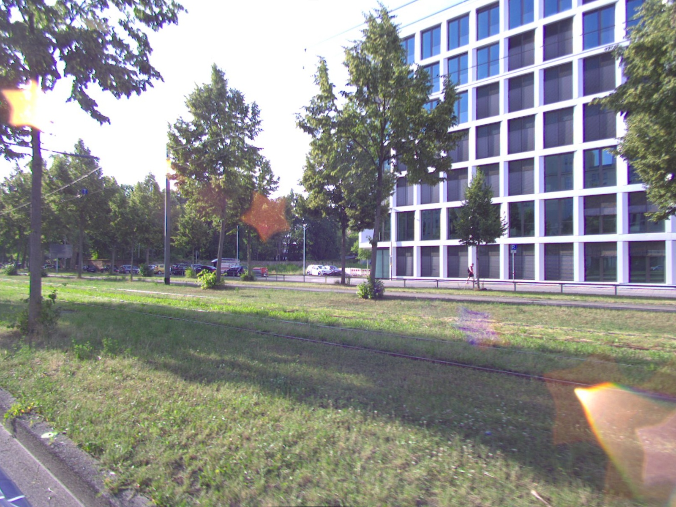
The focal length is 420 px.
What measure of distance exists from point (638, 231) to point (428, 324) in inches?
1120

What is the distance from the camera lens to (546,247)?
34300 millimetres

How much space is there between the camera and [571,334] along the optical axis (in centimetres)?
841

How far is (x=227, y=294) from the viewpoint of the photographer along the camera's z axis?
20.1m

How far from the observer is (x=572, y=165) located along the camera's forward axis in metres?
33.2

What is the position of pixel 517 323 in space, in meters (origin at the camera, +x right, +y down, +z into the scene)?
(4.19, 1.59, 10.13)

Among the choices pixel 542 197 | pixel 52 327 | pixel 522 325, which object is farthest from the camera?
pixel 542 197

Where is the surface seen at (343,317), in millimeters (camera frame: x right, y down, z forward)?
(131, 1663, 11367)

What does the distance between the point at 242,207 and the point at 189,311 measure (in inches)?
1005

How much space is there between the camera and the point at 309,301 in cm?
1581

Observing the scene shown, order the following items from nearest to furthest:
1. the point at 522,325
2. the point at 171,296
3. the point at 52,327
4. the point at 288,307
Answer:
1. the point at 52,327
2. the point at 522,325
3. the point at 288,307
4. the point at 171,296

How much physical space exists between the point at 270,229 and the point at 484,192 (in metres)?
18.5

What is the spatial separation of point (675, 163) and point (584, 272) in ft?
52.2

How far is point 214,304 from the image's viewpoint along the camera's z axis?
1506 centimetres

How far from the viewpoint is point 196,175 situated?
70.6 ft

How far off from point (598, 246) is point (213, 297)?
28.3 metres

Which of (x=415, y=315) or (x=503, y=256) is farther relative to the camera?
(x=503, y=256)

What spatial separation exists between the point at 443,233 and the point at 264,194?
1675cm

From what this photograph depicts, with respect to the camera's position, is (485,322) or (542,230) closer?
(485,322)

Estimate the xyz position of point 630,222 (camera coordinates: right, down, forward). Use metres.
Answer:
(20.72, -2.19, 31.09)

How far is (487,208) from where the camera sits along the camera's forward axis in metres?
24.2

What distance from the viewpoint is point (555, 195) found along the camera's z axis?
3369cm

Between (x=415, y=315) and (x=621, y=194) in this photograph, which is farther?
(x=621, y=194)
